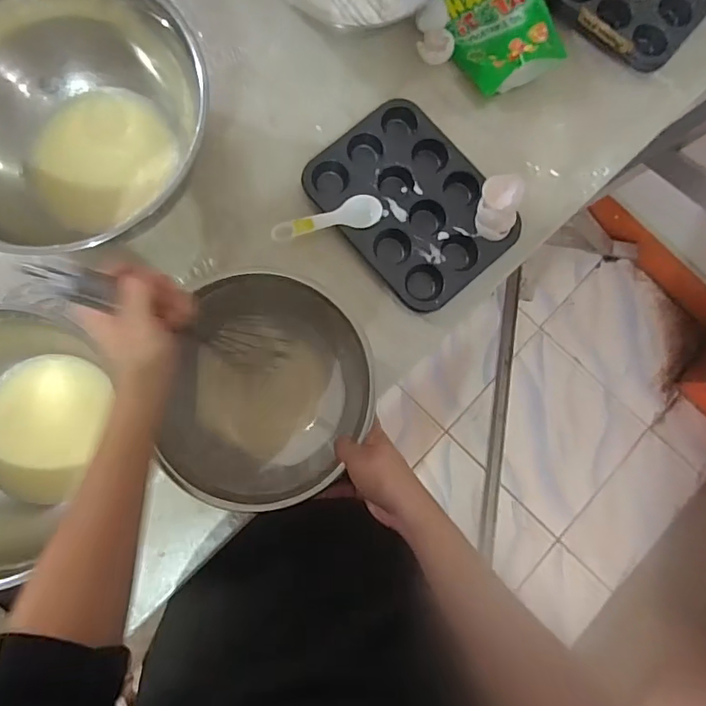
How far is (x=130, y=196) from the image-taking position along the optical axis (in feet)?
1.881

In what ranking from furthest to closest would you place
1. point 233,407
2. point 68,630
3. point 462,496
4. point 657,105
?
point 462,496, point 657,105, point 233,407, point 68,630

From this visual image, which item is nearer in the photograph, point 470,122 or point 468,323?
point 470,122

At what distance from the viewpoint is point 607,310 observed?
139.7cm

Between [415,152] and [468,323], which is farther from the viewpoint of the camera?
[468,323]

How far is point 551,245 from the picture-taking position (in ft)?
4.251

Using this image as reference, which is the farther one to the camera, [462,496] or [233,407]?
[462,496]

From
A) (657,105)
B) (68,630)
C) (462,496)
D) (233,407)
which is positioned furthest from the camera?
(462,496)

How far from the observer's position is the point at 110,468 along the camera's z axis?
33.8cm

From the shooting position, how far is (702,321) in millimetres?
1305

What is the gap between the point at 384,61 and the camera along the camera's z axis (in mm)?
638

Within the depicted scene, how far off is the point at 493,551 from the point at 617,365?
610mm

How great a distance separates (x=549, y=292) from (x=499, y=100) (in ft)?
2.568

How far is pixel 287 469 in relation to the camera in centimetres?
55.3

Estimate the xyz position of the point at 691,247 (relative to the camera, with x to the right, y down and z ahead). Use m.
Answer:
(0.804, -0.258, 1.200)

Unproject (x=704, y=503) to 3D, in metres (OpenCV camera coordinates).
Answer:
(0.967, 0.410, 1.463)

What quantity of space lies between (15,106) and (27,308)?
0.834ft

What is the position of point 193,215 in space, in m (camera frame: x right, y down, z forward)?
(-0.211, -0.180, 0.603)

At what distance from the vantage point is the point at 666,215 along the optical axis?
1.193 meters

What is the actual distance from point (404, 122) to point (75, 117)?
428 mm

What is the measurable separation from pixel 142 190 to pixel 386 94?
1.167ft

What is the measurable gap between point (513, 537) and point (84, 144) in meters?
1.274

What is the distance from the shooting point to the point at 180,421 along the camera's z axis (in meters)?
0.553
